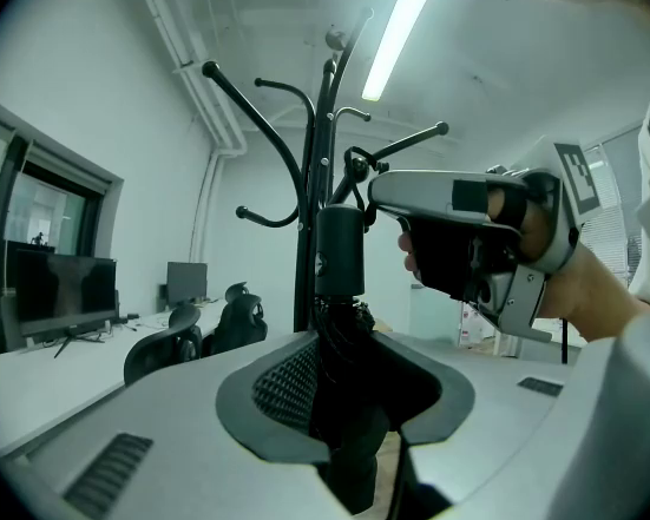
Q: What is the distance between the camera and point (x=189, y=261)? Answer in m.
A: about 2.001 m
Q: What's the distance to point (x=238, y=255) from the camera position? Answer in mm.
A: about 2314 mm
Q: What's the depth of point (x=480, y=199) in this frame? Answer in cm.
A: about 8.1 cm
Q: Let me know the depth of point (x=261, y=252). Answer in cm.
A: about 234.6 cm
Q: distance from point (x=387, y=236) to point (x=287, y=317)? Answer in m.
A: about 1.855 m
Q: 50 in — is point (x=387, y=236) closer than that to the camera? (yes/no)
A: no
